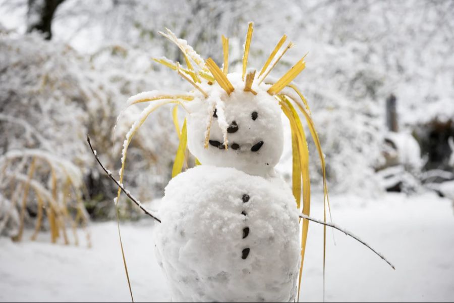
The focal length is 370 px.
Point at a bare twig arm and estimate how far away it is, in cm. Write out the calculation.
Position in the image: (347, 234)
Endpoints: (301, 213), (394, 267)
Size in pixels = sqrt((394 - 301)^2 + (267 - 213)^2) = 108 px
Physical size: about 29.0 cm
Depth = focal length * physical size / size in pixels = 370 * 29.0 / 108 = 99.4 cm
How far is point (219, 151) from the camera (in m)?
0.988
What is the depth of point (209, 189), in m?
0.940
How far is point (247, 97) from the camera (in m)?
0.987
